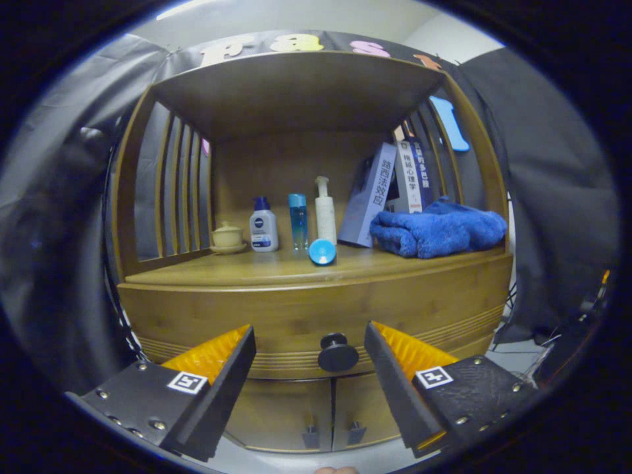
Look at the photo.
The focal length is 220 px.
- How far is the drawer @ x=312, y=319 from where the picture was taken?
a: 19.9 centimetres
b: 9.3 centimetres
- a
- is the spot at x=463, y=216 behind the spot at x=298, y=203 depth-wise
a: No
b: Yes
- a
- Is the spot at x=274, y=157 more distant from the camera than 100 centimetres?
a: Yes
b: No
- b
- So how far away from us is the spot at x=209, y=317 in this picture?
a: 9.2 centimetres
b: 19.5 centimetres
- b
- Is the spot at x=212, y=101 farther from the camera than the spot at x=283, y=249, or is it the other way around?
a: the spot at x=283, y=249
b: the spot at x=212, y=101
- a
- Check whether the distance from the camera to the spot at x=387, y=278 is below 10 centimetres.
a: Yes
b: No
- b
